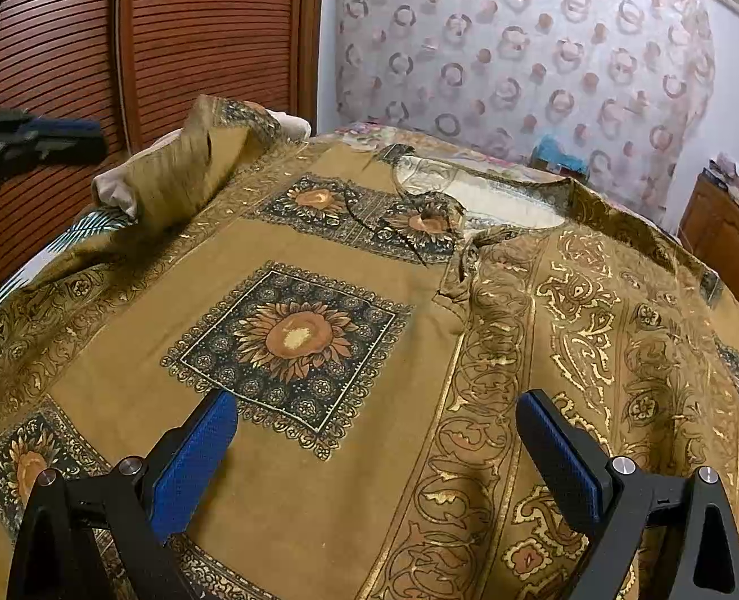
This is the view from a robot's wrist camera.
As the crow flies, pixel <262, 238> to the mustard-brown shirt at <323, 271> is 64 mm.
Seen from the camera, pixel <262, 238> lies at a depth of 257 mm.
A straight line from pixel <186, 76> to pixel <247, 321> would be 969 mm long.
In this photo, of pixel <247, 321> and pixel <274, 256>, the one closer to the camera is pixel <247, 321>.
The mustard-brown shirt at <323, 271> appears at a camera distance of 231 mm.
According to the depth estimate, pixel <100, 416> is 136 mm from the camera.
